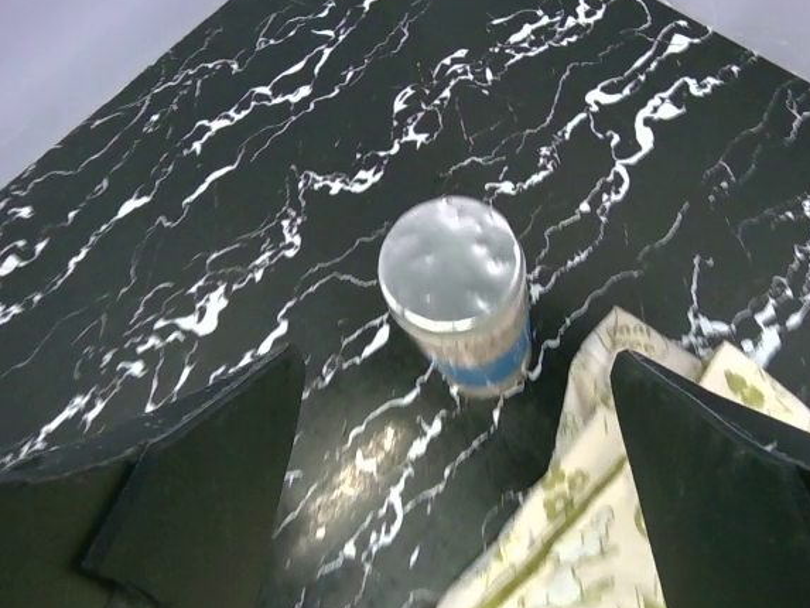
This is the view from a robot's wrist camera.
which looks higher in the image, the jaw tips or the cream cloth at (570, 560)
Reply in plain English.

In the image, the jaw tips appear higher than the cream cloth at (570, 560).

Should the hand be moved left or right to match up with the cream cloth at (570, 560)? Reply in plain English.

Hmm, right.

